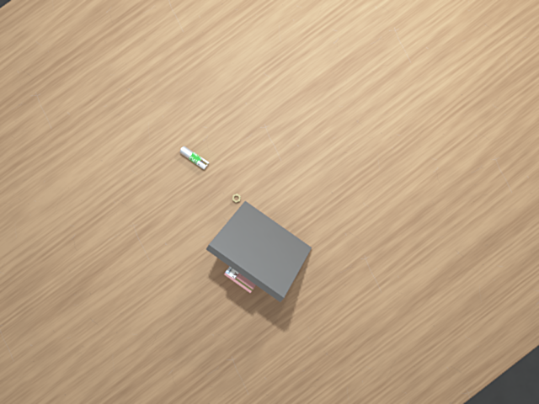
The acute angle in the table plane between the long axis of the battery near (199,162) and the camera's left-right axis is 34 degrees.
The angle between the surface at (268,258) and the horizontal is 48 degrees.
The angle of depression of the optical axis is 87 degrees.
